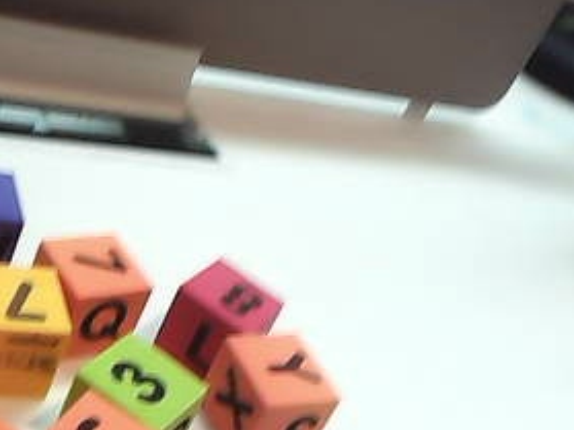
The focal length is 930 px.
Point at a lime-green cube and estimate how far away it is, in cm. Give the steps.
Position in the image: (134, 371)
Endpoints: (83, 366), (201, 404)
Span in pixels = sqrt((201 - 83)^2 + (404 - 366)^2) = 124 px
Physical span ≈ 6.2 cm
Distance from the camera = focal length * physical span / span in pixels = 930 * 6.2 / 124 = 46.5 cm
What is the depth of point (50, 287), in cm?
50.3
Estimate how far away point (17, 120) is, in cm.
74.3
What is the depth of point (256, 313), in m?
0.548
